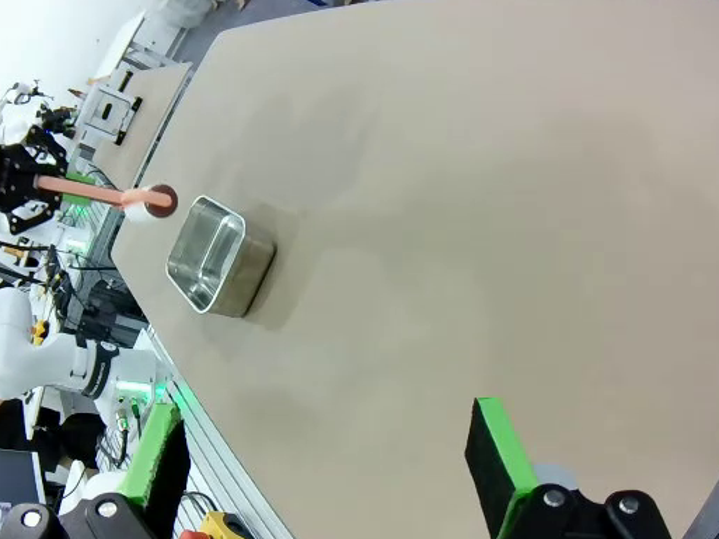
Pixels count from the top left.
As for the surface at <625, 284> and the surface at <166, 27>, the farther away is the surface at <166, 27>.
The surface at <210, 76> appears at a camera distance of 1.03 metres.
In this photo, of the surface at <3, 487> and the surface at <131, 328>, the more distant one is the surface at <131, 328>.
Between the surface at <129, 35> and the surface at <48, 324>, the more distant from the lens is the surface at <129, 35>.
